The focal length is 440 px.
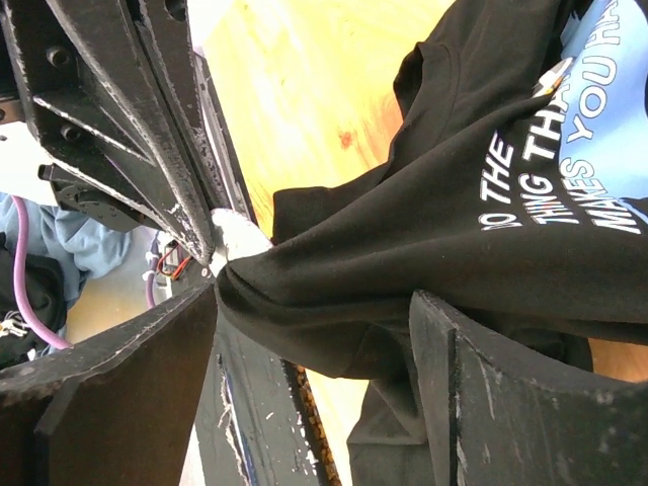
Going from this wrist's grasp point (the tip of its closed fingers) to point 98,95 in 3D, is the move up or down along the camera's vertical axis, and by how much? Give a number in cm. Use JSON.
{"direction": "up", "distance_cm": 6.7}

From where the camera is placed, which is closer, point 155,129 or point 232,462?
point 155,129

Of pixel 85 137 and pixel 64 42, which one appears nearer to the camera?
pixel 64 42

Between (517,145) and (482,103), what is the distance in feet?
0.115

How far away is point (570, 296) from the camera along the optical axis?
14.7cm

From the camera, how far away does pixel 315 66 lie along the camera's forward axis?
412 mm

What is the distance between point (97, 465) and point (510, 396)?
0.232ft

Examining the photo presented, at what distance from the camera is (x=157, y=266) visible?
49.9 centimetres

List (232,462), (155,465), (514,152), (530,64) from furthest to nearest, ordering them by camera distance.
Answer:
1. (232,462)
2. (530,64)
3. (514,152)
4. (155,465)

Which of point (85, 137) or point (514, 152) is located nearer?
point (85, 137)

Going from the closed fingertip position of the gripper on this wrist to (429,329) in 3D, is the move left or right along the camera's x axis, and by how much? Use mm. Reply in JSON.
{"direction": "right", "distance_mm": 33}

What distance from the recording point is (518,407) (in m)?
0.062

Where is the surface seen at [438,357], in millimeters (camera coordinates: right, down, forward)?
(29, 29, 108)

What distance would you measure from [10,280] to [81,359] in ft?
1.911

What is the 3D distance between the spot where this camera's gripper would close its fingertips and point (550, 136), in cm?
13.1

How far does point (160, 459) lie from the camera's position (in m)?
0.103

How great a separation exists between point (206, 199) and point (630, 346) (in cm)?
19.5

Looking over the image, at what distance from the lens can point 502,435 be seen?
68mm

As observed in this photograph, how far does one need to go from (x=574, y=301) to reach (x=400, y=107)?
20.5 cm

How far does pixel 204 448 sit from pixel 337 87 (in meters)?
0.333

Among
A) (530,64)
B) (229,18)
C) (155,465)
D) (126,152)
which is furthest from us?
(229,18)

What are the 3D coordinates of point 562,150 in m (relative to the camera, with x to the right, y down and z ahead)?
(0.106, -0.041, 0.190)

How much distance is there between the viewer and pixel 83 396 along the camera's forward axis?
7.2 cm

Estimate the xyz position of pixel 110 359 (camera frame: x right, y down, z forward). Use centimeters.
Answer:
(-4.1, 2.3, 8.4)

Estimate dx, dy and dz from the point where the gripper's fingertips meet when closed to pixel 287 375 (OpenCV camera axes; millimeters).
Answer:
(-24, 84, 185)

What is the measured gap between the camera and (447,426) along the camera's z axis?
0.329 feet

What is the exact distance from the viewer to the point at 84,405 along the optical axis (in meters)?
0.072
